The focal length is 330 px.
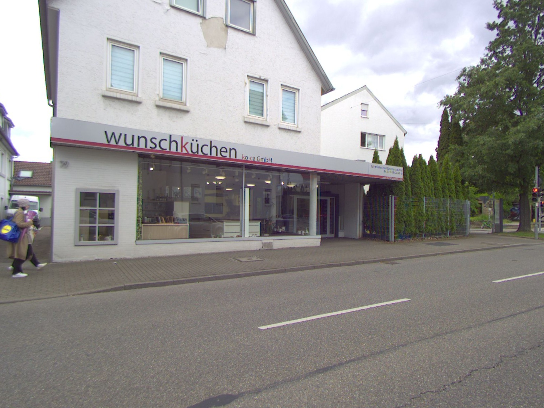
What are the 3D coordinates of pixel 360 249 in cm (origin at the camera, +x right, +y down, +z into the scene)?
(320, 159, 1221)

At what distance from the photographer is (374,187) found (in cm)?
1718

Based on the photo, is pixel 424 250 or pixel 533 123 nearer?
pixel 424 250

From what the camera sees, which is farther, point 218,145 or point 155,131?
point 218,145

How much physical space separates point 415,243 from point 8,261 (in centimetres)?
1394

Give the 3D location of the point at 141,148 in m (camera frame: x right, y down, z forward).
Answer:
(-3.68, -1.49, 9.39)

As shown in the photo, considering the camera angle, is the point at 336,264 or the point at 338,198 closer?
the point at 336,264

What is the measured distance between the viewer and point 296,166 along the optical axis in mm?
12379

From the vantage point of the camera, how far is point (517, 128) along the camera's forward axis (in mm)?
19947

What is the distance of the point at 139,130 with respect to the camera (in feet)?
30.7

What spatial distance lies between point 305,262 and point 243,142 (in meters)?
4.37

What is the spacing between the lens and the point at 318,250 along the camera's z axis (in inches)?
457

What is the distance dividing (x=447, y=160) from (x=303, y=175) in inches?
483

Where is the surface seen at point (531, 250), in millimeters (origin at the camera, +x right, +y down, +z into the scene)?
(9924, 1692, 12942)

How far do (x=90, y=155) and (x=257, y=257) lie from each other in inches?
213

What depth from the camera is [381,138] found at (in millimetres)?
33663

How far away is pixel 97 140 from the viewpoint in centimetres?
872

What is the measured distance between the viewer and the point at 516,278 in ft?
24.6

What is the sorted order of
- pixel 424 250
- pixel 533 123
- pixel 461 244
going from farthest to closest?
pixel 533 123
pixel 461 244
pixel 424 250

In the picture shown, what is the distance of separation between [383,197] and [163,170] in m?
10.7

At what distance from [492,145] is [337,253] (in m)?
16.0

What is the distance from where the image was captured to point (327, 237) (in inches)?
638

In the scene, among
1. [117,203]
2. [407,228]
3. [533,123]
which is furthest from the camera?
[533,123]
